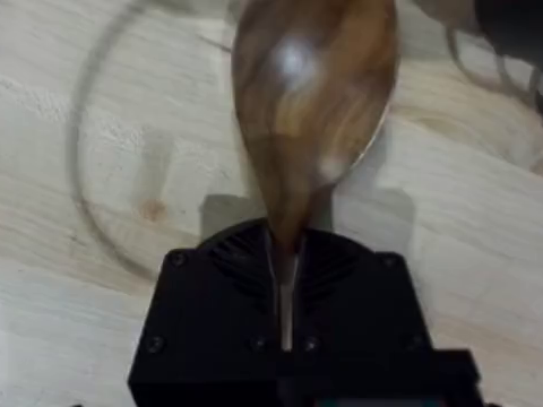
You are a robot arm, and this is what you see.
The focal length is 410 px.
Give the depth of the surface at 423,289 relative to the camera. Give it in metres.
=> Approximately 0.229 m.
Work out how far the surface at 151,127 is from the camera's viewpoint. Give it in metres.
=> Approximately 0.192 m.
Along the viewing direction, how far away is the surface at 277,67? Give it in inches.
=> Approximately 6.2 in.
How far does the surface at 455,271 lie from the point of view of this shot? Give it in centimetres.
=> Approximately 22.5 cm.
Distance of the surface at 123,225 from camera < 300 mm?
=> Yes.
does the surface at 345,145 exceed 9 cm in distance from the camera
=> Yes.
